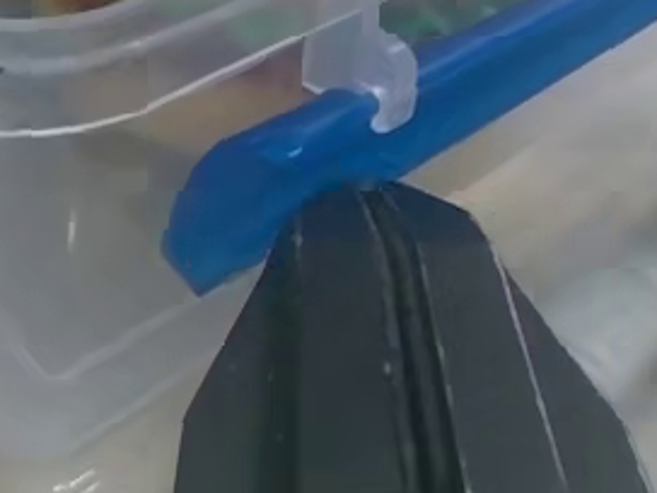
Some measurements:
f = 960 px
- Which one is farther, camera-wise: point (3, 95) or point (568, 47)?
= point (568, 47)
- I need the actual distance from point (235, 240) to point (549, 334), not the on-screen one. (Unit: inches) Leave out the unit.
= 1.5
- Is point (312, 187) or is point (450, 269) the farther one from the camera?
= point (312, 187)
